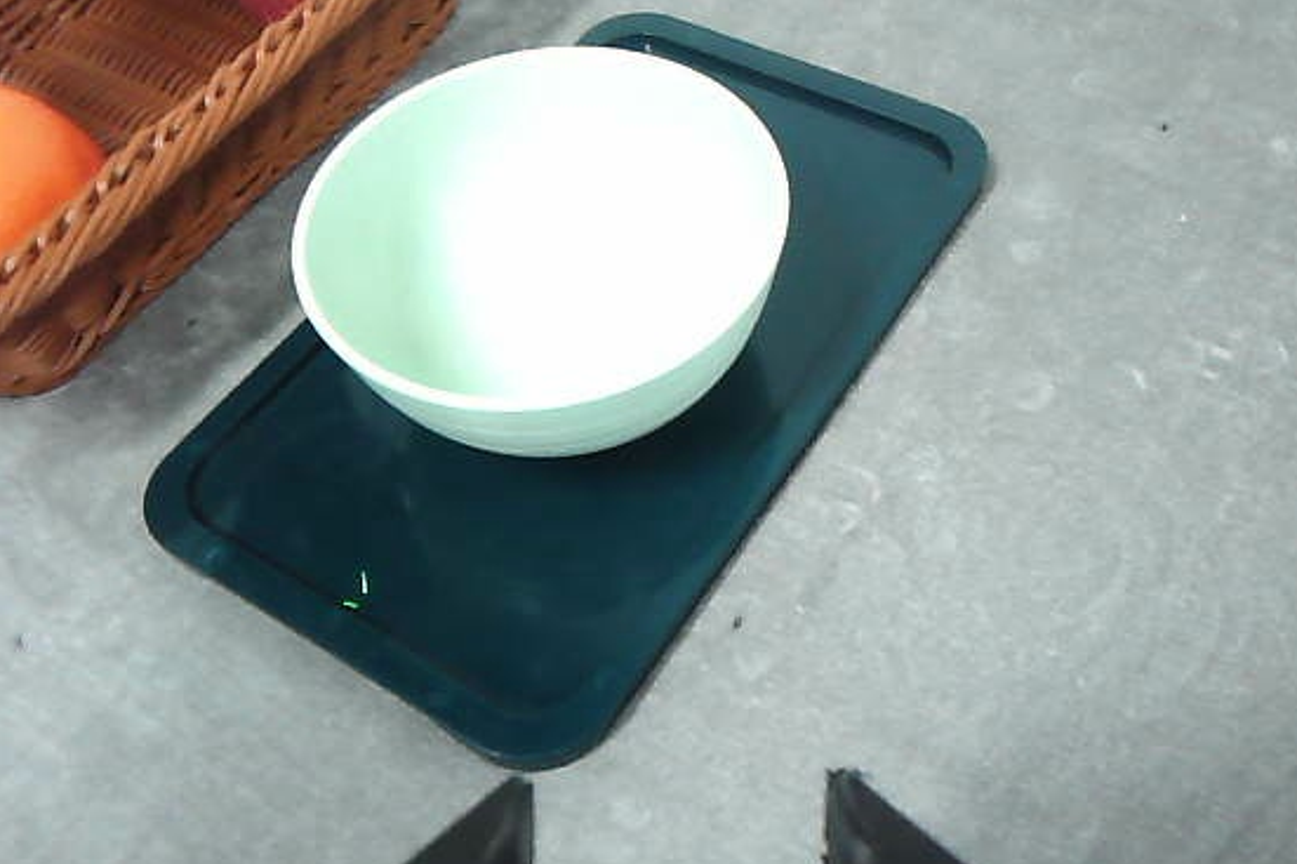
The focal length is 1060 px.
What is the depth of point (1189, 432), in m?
0.314
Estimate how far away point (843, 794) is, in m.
0.119
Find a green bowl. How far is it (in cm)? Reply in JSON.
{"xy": [540, 243], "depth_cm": 33.8}
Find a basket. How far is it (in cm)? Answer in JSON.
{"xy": [158, 205], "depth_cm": 33.7}
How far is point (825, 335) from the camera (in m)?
0.336
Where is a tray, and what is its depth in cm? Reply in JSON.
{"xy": [584, 582], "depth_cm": 29.9}
